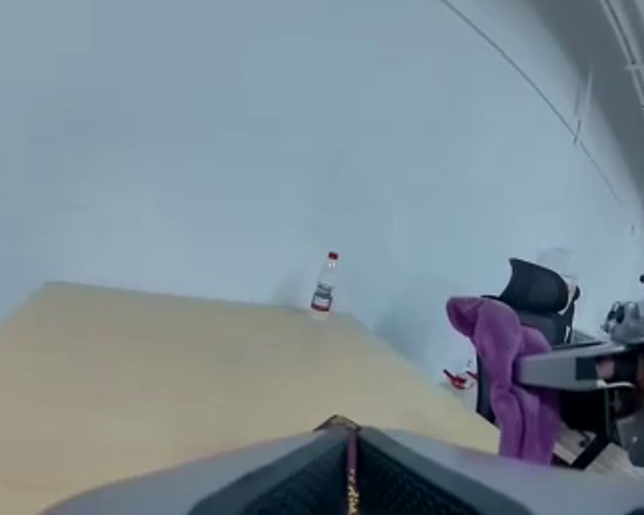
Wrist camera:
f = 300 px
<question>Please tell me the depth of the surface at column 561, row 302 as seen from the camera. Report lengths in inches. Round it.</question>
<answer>38 inches.</answer>
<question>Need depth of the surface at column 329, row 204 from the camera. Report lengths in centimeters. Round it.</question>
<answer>106 centimeters.</answer>
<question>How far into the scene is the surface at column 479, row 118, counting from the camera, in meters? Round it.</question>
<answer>1.26 meters.</answer>
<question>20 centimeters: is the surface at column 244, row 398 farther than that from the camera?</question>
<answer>Yep.</answer>
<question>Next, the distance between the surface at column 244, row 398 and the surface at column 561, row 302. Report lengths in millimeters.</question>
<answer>1184 millimeters.</answer>
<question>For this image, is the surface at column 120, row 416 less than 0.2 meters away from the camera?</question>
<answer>Nope.</answer>
